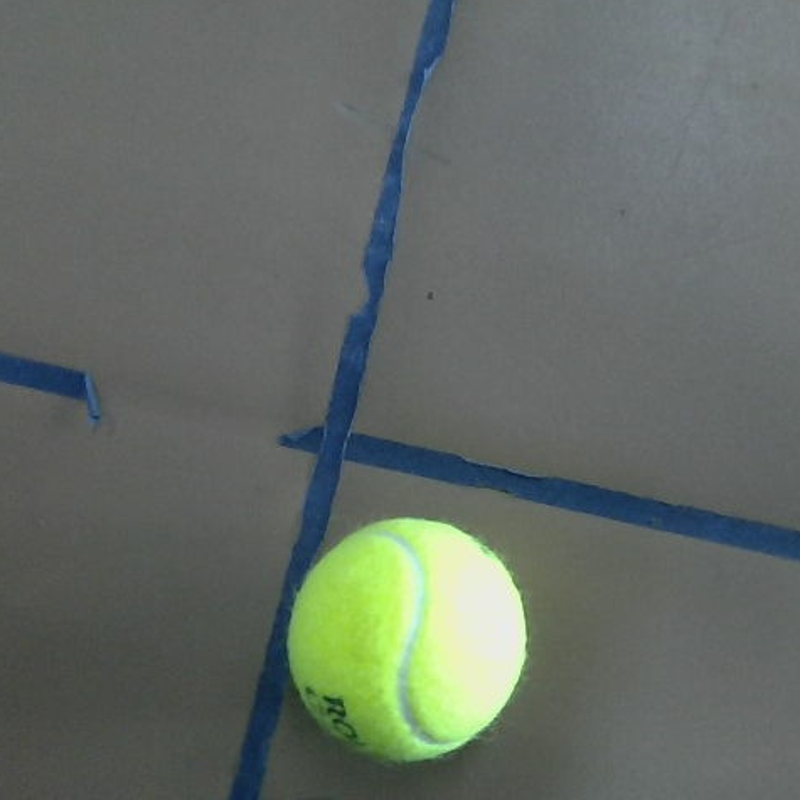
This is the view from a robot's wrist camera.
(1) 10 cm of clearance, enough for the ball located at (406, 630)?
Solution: Yes.
